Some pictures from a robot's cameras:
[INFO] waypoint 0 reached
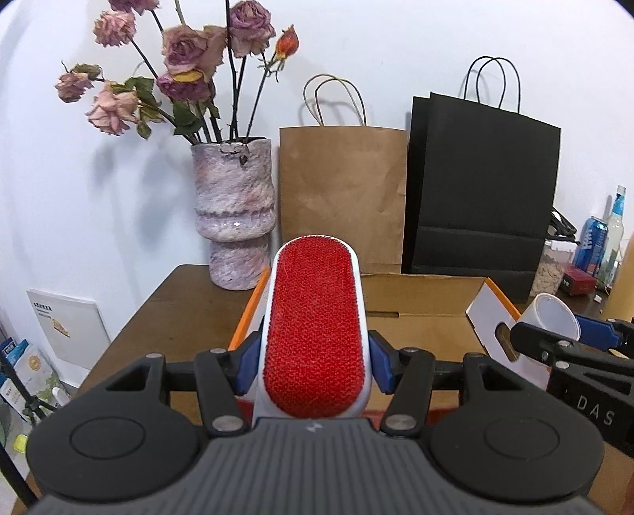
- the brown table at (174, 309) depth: 42.5 cm
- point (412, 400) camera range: 6.9 cm
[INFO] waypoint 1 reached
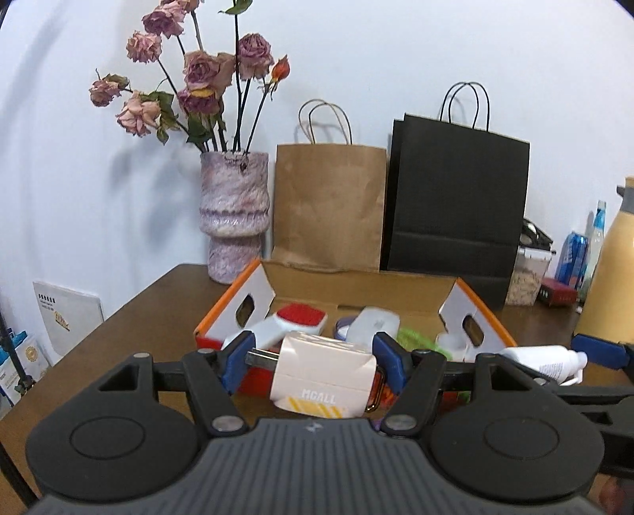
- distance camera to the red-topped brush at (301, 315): 33.3 cm
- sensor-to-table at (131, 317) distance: 38.8 cm
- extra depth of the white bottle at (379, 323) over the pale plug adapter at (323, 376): 16.1 cm
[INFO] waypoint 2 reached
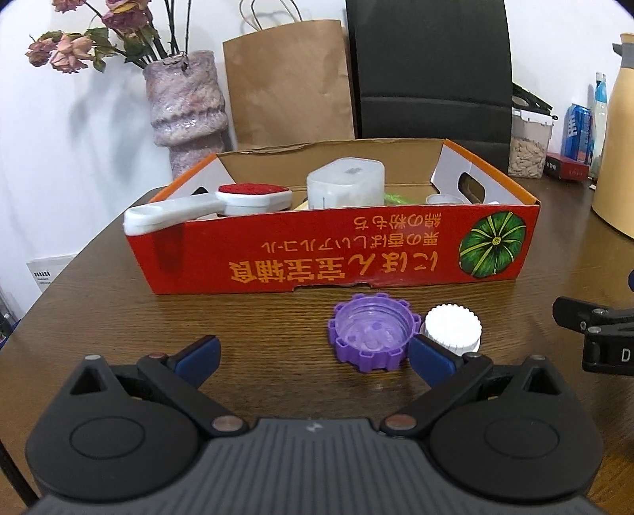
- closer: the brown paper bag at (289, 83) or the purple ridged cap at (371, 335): The purple ridged cap
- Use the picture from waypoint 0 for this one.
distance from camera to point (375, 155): 42.4 cm
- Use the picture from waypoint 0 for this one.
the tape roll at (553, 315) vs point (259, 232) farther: Point (259, 232)
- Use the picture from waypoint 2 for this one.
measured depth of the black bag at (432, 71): 34.2 cm
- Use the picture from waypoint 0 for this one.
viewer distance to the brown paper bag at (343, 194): 44.9 cm
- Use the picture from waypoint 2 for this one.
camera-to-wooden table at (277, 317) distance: 20.9 cm
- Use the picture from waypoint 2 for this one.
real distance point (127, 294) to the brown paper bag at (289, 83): 37.8 cm
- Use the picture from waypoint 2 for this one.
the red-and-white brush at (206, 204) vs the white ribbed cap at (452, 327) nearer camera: The white ribbed cap
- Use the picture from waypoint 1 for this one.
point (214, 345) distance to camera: 25.0 cm
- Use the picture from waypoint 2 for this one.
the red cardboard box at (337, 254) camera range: 20.3 cm
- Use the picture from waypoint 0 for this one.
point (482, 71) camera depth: 39.2 cm
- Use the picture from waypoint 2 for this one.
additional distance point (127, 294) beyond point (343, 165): 3.3 cm
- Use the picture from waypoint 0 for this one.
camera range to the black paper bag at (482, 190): 38.8 cm
